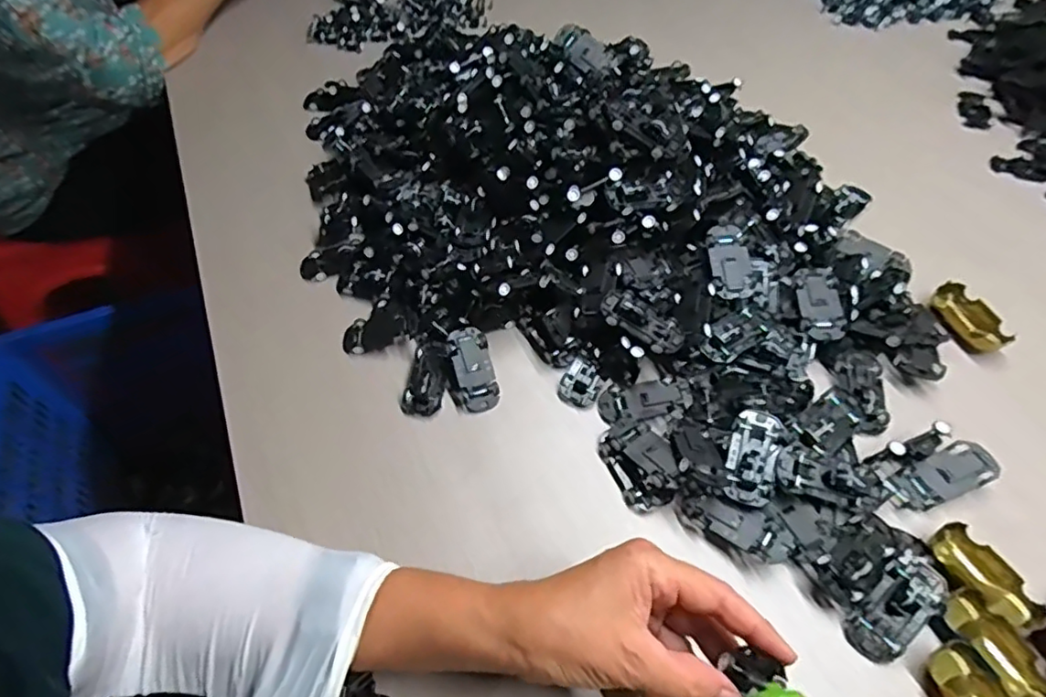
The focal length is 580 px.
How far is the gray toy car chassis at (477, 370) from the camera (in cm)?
45.8
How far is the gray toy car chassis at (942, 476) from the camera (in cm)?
39.6
